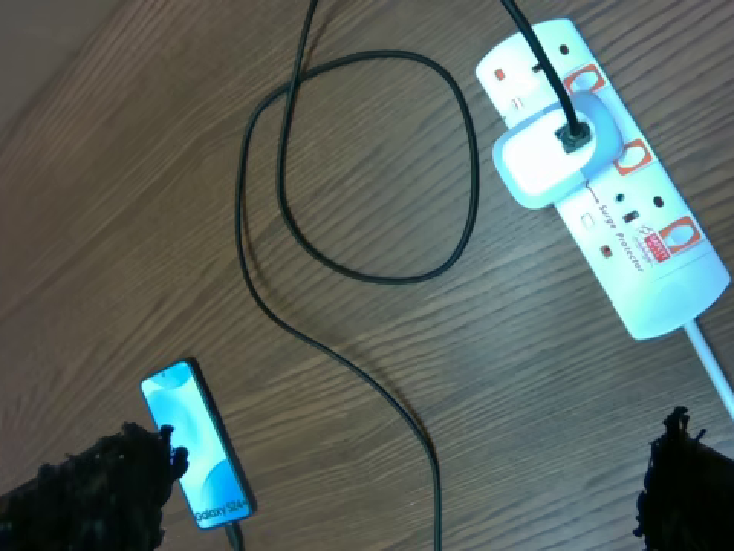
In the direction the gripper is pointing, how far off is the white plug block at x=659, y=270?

197 millimetres.

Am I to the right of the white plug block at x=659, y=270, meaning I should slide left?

No.

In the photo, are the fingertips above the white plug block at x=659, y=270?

No.

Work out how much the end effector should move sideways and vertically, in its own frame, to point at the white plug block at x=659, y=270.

Right 145 millimetres, then down 49 millimetres.

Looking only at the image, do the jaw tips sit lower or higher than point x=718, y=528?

Higher.

